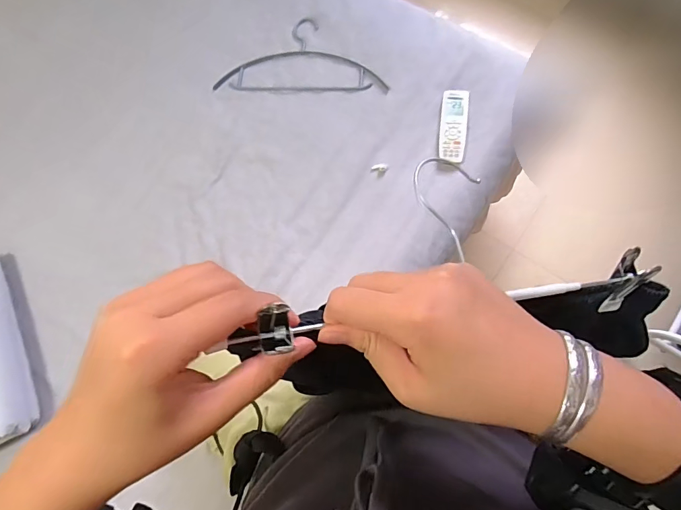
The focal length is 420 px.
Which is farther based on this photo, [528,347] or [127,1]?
[127,1]

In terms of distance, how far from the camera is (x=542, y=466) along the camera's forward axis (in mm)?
237

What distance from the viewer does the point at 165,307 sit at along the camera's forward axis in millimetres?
184

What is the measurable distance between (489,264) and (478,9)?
116.2cm

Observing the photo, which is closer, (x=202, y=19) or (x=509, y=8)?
(x=202, y=19)

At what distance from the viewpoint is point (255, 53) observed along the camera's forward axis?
0.96 m

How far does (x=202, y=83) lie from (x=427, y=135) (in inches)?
20.49

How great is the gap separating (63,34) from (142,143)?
13.73 inches

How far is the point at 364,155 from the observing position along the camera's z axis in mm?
857

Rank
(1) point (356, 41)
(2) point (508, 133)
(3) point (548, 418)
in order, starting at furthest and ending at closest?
(1) point (356, 41) > (2) point (508, 133) > (3) point (548, 418)

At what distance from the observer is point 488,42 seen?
0.86 m

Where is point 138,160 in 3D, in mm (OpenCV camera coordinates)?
(-441, -207, 944)

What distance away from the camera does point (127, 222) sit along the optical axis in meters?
0.90

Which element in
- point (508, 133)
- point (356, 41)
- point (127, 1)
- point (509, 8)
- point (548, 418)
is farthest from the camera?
point (509, 8)

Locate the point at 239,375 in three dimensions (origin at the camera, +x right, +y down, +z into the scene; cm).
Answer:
(-4.7, 5.7, 20.0)

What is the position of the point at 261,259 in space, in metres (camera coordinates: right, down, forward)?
(-0.158, 0.009, 0.854)

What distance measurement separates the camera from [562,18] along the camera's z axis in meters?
1.54

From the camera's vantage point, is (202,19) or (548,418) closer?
(548,418)

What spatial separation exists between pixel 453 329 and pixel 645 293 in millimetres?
210

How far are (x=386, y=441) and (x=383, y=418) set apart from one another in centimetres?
2.8

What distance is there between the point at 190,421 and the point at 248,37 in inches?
38.45

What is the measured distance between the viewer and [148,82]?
3.223 feet

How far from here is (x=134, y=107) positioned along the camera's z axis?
38.34 inches
